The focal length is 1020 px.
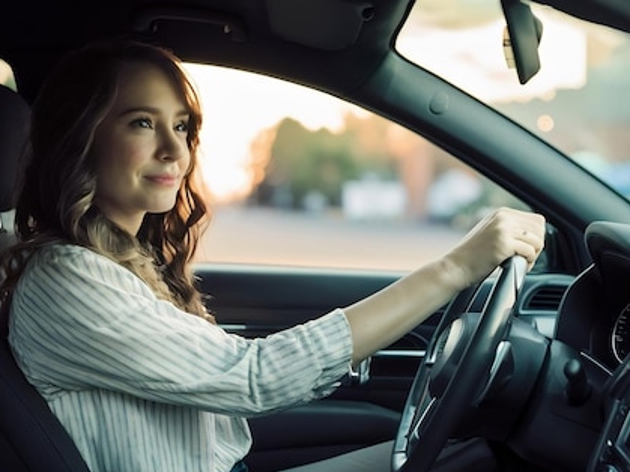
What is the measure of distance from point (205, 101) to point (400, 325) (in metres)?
0.87

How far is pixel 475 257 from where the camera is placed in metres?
1.61

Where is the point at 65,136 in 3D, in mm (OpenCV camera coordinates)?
(-428, -172, 1773)

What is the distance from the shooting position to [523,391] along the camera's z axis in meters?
1.90

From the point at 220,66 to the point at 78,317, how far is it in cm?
138

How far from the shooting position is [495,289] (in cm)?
156

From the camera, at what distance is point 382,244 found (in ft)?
25.7

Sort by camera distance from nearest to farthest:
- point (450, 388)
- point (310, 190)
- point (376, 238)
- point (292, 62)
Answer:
point (450, 388) → point (292, 62) → point (376, 238) → point (310, 190)

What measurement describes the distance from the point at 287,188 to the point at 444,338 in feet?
29.5

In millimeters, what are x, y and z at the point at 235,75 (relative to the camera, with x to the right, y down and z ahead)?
(-220, -443, 2841)

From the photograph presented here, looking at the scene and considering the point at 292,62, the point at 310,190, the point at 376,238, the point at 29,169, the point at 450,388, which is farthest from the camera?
the point at 310,190

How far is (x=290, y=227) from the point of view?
863 centimetres

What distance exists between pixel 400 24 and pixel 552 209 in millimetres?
604

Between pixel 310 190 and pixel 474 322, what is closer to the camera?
pixel 474 322

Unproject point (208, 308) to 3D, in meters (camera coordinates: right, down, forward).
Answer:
(-0.31, 0.21, 3.01)

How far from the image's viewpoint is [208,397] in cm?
158

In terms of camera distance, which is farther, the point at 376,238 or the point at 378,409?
the point at 376,238

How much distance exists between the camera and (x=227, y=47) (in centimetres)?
279

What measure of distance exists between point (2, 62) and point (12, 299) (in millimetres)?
1354

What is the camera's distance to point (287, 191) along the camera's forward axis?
10781 mm

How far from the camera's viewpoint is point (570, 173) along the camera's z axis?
2539mm

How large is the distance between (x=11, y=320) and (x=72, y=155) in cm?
29
